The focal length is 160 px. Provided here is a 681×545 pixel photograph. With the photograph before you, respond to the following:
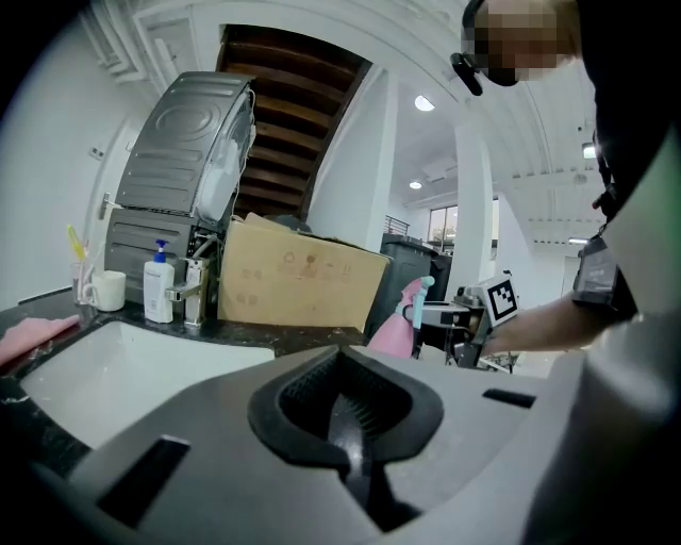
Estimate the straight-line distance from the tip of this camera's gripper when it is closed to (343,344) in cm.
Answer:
34.8

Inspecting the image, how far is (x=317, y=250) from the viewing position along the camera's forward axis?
454 millimetres

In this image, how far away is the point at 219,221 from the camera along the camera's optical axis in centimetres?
74.8

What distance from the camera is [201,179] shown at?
19.78 inches

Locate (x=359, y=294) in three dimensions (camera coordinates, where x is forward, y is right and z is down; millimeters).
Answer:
(558, 67, 85)

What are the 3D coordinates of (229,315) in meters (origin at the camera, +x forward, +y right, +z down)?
(0.411, -0.327, 0.134)

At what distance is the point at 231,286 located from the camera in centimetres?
39.8

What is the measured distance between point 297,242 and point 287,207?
1983mm

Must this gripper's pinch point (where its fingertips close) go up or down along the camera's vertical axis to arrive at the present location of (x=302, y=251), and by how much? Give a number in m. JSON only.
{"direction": "up", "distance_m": 0.106}

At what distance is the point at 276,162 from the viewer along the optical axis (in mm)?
1503

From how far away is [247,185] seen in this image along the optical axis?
5.719ft

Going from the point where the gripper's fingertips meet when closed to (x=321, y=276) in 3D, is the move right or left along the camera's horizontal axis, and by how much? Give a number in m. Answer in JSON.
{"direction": "left", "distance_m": 0.063}

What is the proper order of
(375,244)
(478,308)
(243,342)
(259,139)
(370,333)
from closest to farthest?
(478,308) < (243,342) < (375,244) < (370,333) < (259,139)

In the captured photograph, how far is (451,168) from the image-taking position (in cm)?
304.7

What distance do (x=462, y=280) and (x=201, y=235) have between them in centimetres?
164.2

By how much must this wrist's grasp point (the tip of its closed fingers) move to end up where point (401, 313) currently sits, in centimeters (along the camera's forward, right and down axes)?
(15.3, 9.9, 2.1)

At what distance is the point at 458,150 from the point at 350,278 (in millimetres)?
1697

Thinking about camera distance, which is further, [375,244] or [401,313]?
[375,244]

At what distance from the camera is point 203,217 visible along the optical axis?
58.5 cm

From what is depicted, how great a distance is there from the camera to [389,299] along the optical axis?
3.342 ft

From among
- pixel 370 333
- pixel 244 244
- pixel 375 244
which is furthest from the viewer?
pixel 370 333

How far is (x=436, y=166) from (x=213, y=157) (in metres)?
4.444

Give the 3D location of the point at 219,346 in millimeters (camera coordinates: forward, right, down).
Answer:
(287, -266, 169)

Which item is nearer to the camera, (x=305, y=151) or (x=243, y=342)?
(x=243, y=342)

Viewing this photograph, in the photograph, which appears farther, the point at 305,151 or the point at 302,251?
the point at 305,151

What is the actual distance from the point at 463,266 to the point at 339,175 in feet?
4.276

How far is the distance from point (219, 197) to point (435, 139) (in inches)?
146.50
